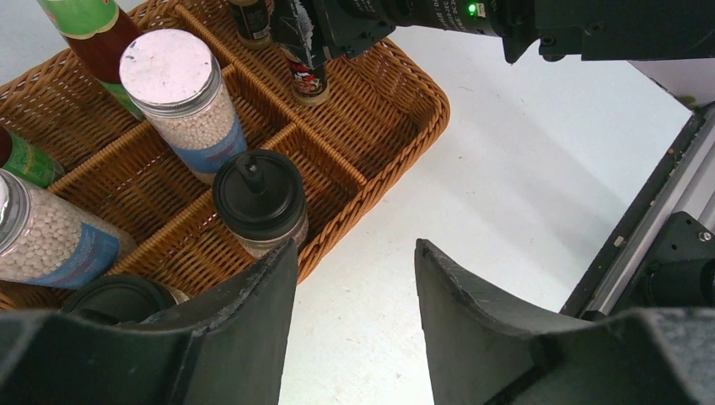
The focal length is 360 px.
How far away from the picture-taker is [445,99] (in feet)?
1.15

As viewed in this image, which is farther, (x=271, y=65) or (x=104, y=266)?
(x=271, y=65)

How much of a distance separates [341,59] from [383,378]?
1.112 feet

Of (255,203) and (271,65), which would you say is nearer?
(255,203)

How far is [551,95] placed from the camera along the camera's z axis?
45.1 centimetres

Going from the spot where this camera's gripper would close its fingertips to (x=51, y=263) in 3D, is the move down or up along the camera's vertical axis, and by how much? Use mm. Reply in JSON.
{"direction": "down", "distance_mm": 21}

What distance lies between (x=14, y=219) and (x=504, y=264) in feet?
1.28

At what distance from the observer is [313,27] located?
24.3cm

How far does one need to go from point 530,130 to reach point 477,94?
0.08 m

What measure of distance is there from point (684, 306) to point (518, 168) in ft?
0.67

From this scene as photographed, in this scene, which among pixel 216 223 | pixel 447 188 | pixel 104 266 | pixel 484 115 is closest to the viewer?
pixel 104 266

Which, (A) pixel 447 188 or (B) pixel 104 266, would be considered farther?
(A) pixel 447 188

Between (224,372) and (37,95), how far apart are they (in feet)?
1.27

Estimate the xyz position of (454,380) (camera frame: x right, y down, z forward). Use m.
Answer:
(0.023, 0.043, 0.088)

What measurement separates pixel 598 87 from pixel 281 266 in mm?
514

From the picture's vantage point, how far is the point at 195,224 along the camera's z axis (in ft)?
1.05

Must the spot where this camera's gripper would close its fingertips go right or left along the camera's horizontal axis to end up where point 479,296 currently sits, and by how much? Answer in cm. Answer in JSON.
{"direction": "right", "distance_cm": 3.0}

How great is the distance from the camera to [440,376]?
0.331 feet

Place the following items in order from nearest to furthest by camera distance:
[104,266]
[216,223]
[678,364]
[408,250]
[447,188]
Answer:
[678,364] → [104,266] → [216,223] → [408,250] → [447,188]

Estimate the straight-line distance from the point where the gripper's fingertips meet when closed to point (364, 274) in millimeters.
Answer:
217

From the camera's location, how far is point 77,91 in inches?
13.59

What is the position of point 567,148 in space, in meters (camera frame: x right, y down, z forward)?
(0.250, -0.067, 0.433)

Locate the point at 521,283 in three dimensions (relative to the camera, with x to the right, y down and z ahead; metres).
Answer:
(0.170, 0.084, 0.378)

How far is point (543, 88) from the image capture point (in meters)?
0.45

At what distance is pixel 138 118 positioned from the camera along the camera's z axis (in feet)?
1.12

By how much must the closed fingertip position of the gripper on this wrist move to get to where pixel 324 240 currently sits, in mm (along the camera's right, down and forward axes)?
(-28, 13, 153)

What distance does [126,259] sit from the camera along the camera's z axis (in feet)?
0.91
